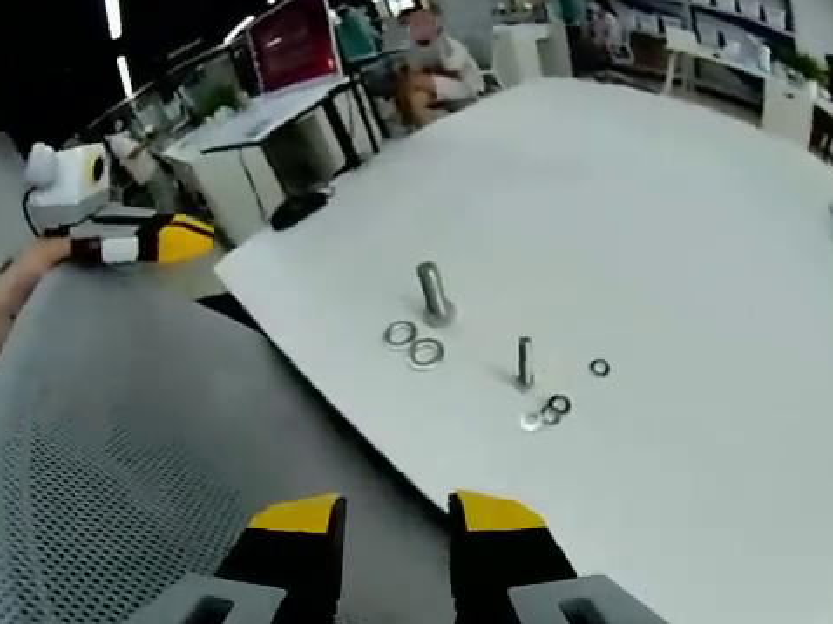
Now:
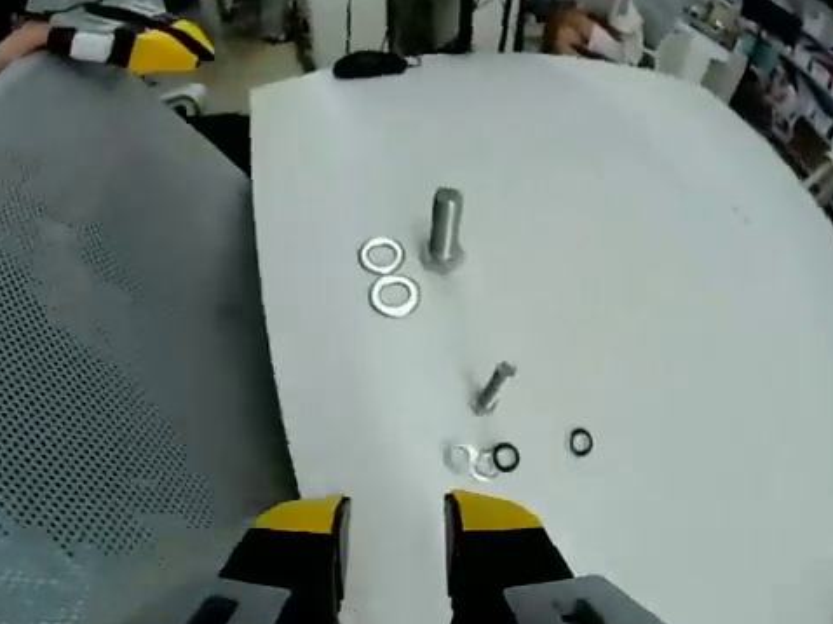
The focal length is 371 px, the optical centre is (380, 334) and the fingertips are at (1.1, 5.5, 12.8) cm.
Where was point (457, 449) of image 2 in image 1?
[525, 416]
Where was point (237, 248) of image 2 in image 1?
[286, 381]
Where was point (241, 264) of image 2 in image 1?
[295, 391]
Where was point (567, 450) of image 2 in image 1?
[592, 376]
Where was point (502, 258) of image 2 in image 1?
[480, 293]
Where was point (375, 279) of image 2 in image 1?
[404, 352]
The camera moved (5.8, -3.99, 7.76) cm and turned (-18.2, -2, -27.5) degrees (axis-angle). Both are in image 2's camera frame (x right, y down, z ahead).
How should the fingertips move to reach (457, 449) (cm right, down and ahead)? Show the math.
Match in image 1: (525, 416)
Lens distortion: too large to triangulate
Depth: about 21.7 cm
Right of the camera: about 4.7 cm
Down from the camera: about 7.1 cm
Offset = (right, down, depth) - fingertips = (4.7, 7.1, 21.7) - (1.1, 5.5, 12.8) = (3.6, 1.6, 8.9) cm
Between the fingers? no
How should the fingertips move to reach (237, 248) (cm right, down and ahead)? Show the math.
Match in image 1: (286, 381)
Lens distortion: too large to triangulate
Depth: about 31.4 cm
Right of the camera: about -13.0 cm
Down from the camera: about -7.9 cm
Offset = (right, down, depth) - fingertips = (-13.0, -7.9, 31.4) - (1.1, 5.5, 12.8) = (-14.1, -13.4, 18.6) cm
Between the fingers? no
